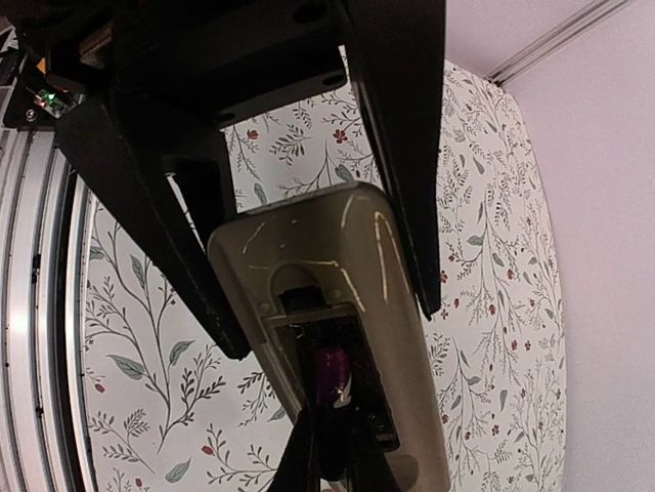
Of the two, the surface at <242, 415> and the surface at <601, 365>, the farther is the surface at <601, 365>.
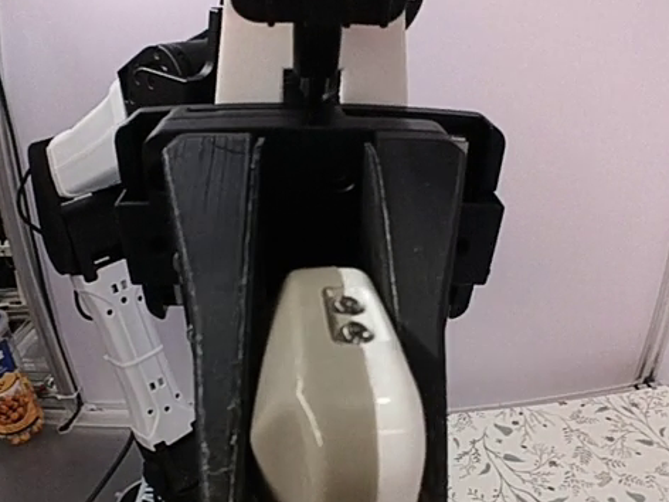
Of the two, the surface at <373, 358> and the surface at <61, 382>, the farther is the surface at <61, 382>.
